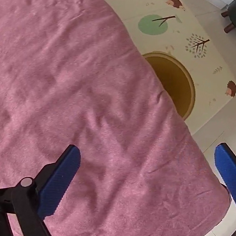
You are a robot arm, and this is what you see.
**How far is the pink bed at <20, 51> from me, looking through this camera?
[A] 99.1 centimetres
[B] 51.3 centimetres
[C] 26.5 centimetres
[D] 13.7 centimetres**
C

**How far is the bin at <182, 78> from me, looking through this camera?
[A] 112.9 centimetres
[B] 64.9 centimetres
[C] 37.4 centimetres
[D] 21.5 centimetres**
B

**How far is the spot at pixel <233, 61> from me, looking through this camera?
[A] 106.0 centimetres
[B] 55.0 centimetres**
A

